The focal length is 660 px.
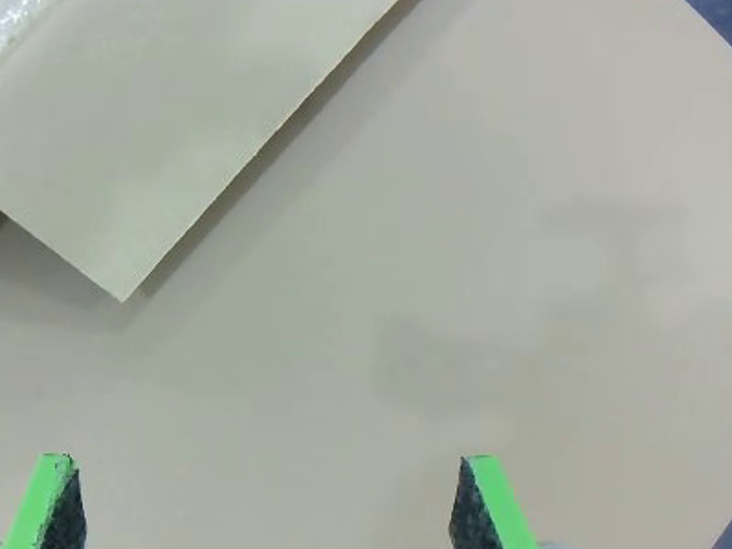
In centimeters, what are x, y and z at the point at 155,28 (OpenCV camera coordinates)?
(-9.7, -11.8, 28.9)

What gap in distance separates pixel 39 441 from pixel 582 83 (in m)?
0.395

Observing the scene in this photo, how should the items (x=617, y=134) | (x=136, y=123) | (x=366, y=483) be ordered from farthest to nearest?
(x=617, y=134)
(x=366, y=483)
(x=136, y=123)

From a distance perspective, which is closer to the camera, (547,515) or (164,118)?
(164,118)

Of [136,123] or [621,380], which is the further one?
[621,380]

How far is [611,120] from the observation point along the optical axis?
401 mm

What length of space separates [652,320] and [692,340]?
0.035 meters

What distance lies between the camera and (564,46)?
0.401m

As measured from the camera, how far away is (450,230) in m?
0.379

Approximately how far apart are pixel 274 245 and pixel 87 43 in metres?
0.149

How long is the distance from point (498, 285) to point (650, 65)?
0.629ft

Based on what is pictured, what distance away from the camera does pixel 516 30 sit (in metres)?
0.397

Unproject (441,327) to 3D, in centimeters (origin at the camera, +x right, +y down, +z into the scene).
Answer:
(4.3, 3.0, 37.3)

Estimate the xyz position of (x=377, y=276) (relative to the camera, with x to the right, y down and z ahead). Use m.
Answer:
(0.006, 0.001, 0.371)

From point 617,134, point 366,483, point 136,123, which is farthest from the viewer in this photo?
point 617,134

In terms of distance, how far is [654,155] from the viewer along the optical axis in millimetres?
403

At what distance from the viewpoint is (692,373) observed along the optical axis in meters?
0.394

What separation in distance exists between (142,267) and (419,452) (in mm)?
183

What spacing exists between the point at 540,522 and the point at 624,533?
0.063 meters

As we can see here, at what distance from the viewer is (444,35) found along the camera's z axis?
39.0 centimetres

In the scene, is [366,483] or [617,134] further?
[617,134]

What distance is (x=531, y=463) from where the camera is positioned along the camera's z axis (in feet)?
1.227

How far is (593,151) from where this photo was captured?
39.7 centimetres
